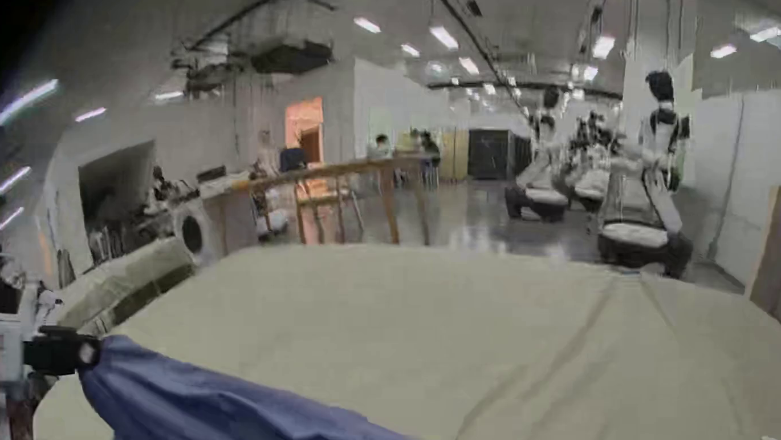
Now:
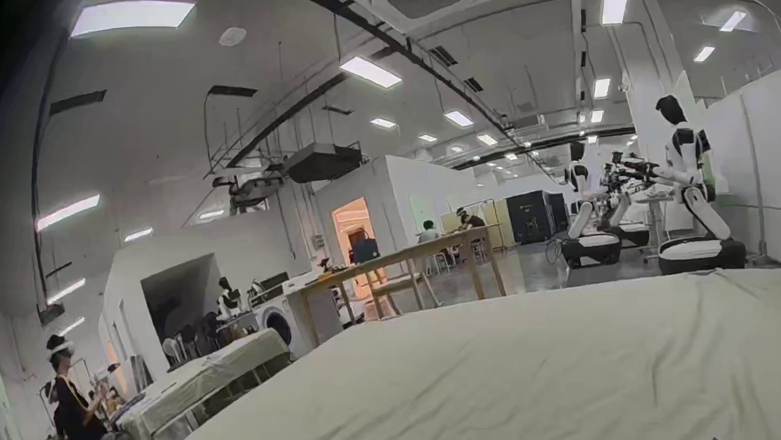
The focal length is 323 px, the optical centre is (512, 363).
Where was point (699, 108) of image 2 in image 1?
[694, 96]
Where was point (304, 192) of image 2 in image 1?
[263, 83]
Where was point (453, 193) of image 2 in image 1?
[420, 112]
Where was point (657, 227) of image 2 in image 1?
[611, 199]
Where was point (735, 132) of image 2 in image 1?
[723, 131]
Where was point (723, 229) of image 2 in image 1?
[674, 221]
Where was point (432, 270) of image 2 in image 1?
[372, 188]
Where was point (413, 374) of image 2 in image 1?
[241, 342]
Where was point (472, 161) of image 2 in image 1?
[449, 83]
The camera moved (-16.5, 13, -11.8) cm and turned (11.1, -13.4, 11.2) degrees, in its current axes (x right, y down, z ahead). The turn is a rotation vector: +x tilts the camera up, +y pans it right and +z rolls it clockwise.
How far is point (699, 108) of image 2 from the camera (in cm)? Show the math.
Match in image 1: (694, 96)
Lens distortion: too large to triangulate
Estimated depth ≈ 263.2 cm
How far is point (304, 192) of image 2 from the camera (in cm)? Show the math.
Match in image 1: (263, 83)
Lens distortion: too large to triangulate
Estimated depth ≈ 619.1 cm
